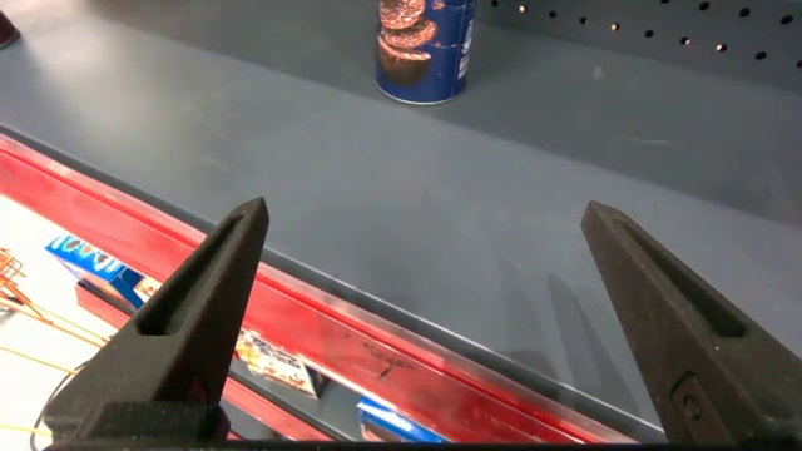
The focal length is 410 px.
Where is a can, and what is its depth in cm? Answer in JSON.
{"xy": [424, 35], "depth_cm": 24.1}
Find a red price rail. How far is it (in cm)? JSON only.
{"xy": [458, 396], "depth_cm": 16.8}
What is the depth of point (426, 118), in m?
0.26
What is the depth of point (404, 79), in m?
0.26
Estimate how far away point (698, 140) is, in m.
0.25
